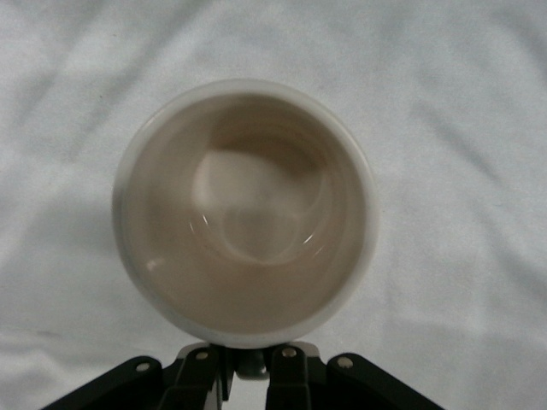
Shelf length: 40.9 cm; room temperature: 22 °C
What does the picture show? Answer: A round, pale cup seen from above on a wrinkled white cloth, with black gripper jaws at the bottom edge.
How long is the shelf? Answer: 40.9 cm
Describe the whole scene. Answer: A pale, round cup is seen from above, and it looks empty, with a few shiny reflections inside. It sits on a wrinkled whitish cloth that fills the background. Black gripper parts with visible screws reach in from the bottom edge, close to the cup's rim.
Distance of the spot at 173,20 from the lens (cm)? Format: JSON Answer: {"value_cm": 24.2}
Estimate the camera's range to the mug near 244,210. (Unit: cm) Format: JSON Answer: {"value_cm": 19.1}
